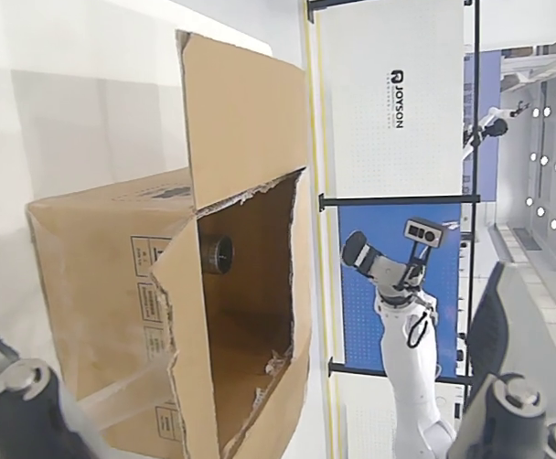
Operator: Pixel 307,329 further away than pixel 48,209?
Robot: yes
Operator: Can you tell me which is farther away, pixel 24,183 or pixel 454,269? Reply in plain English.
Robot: In terms of distance to the camera, between pixel 24,183 and pixel 454,269 the larger belongs to pixel 454,269.
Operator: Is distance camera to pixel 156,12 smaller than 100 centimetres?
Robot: yes
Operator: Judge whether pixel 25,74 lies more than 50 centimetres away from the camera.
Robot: no
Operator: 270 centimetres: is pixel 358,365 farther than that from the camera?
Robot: yes
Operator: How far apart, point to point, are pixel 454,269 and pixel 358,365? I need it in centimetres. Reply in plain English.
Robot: The segment joining pixel 454,269 and pixel 358,365 has a length of 119 centimetres.
